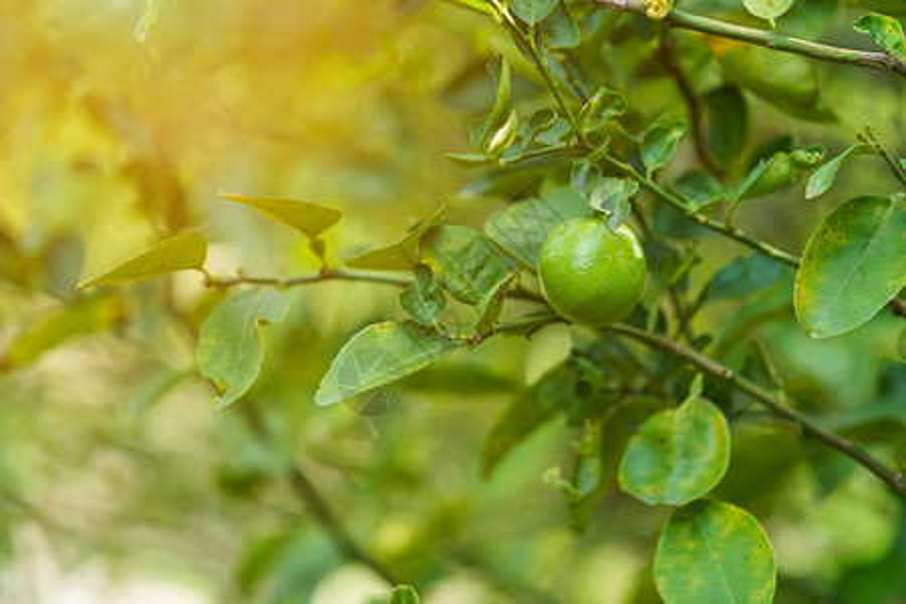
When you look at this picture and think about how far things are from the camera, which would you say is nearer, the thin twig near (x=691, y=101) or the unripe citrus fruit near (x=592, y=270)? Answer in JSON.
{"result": "unripe citrus fruit"}
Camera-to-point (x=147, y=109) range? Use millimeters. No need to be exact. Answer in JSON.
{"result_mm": 1029}
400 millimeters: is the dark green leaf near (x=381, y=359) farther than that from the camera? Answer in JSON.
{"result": true}
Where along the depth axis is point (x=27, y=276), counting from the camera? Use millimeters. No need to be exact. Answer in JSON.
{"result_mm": 1000}
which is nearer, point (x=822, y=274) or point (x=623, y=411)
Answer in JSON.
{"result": "point (x=822, y=274)"}
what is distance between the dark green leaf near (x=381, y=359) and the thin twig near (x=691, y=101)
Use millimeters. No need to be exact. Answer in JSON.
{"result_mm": 231}
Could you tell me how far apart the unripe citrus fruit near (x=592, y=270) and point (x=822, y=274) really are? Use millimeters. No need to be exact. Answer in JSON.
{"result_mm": 88}
